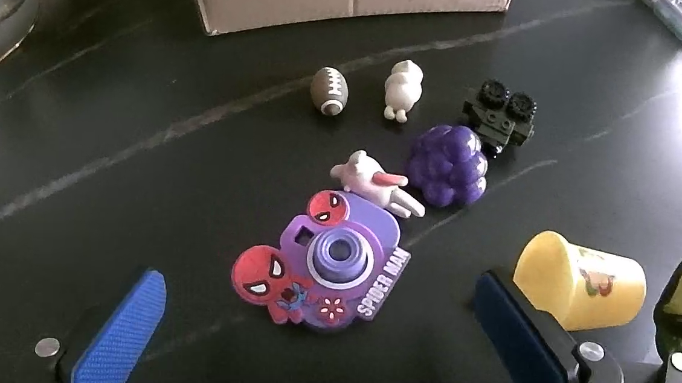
Determine which object is narrower in real life: the purple toy located at (x=446, y=166) or the small football located at (x=328, y=87).
Answer: The small football
To put the small football located at (x=328, y=87) where the purple toy located at (x=446, y=166) is, should it go right or left in the photo?
Answer: Right
Which is it in the photo: is the purple toy located at (x=446, y=166) up or down from the small football located at (x=328, y=87)?
Answer: Down
